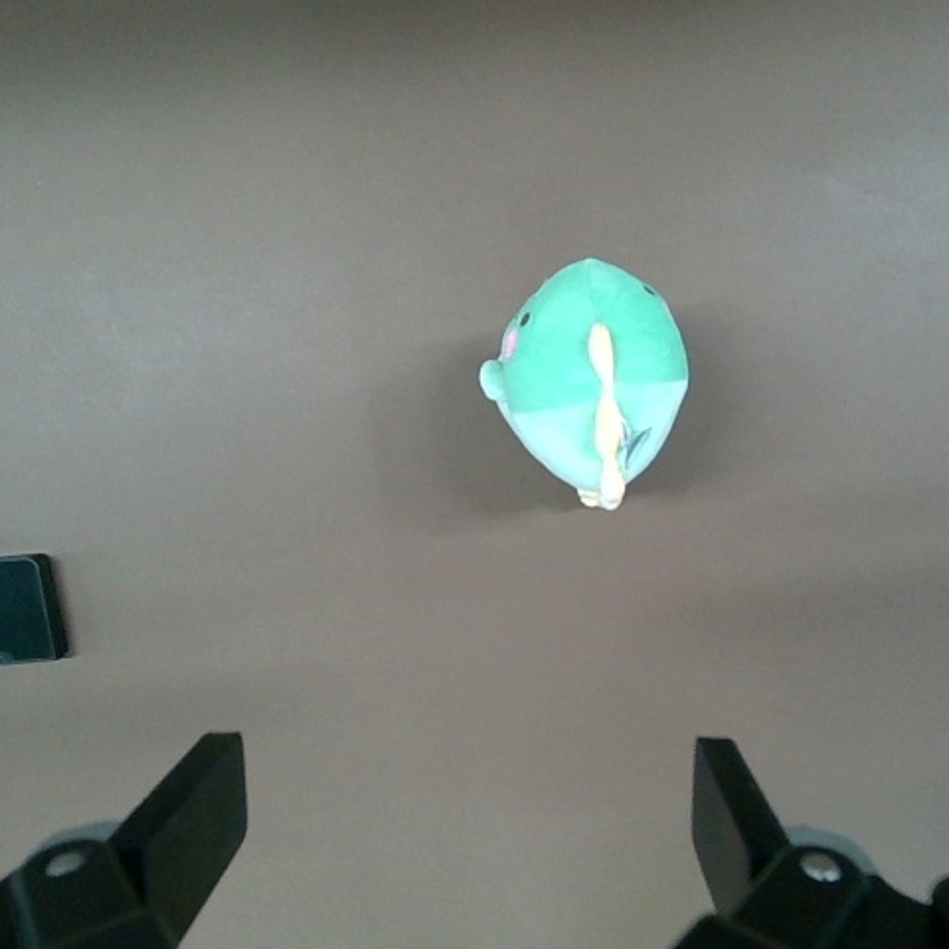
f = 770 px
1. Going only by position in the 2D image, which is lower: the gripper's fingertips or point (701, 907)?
point (701, 907)
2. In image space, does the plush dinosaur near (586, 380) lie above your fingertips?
yes
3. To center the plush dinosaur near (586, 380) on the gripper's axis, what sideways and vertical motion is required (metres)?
0.044 m to the right, 0.082 m up
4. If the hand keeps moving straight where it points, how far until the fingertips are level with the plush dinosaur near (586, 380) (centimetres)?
24.3 cm
